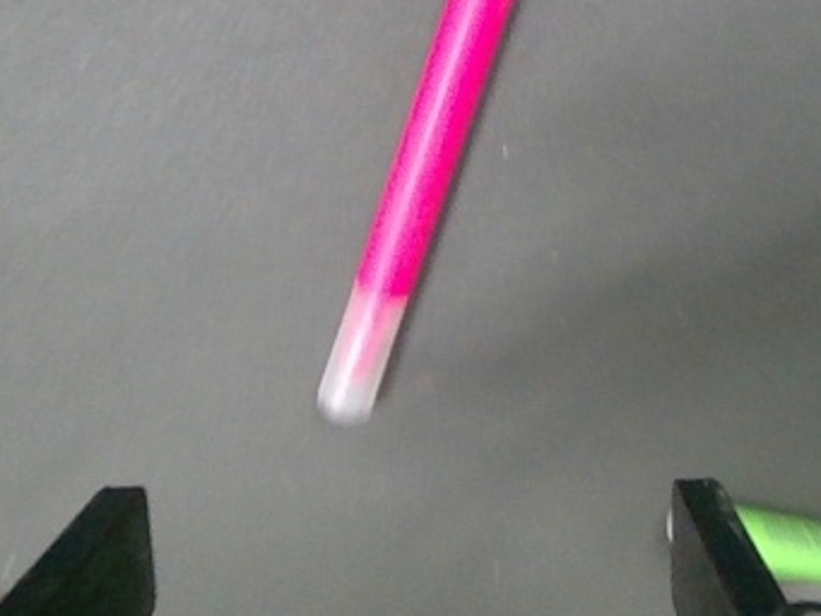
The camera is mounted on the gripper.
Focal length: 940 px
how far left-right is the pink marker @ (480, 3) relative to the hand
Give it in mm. Right 12 mm.
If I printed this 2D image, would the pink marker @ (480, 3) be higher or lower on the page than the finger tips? Higher.
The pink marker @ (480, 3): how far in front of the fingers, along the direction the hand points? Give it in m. 0.084 m.
